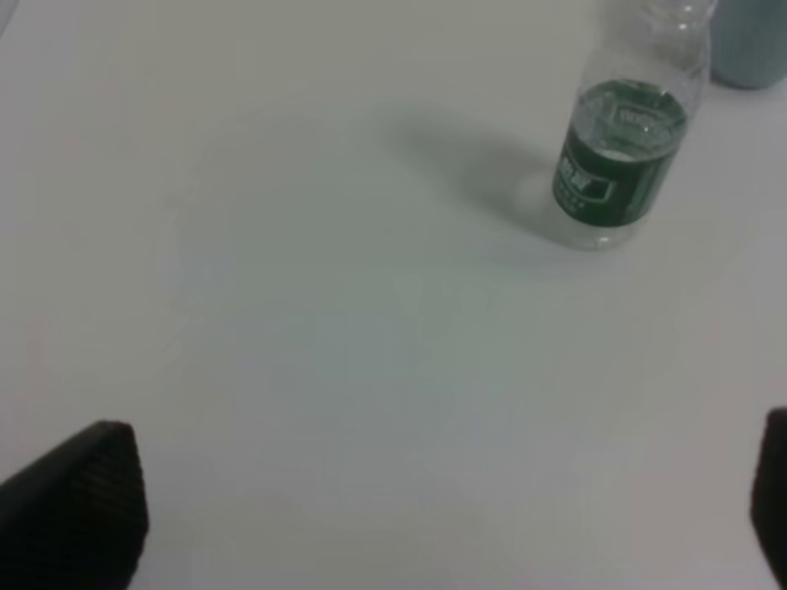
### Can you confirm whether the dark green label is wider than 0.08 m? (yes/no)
No.

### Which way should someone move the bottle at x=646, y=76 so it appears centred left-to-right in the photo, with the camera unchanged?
left

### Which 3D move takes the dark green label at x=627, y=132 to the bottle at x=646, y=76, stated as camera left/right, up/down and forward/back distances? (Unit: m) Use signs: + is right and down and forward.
+0.004, -0.021, -0.014

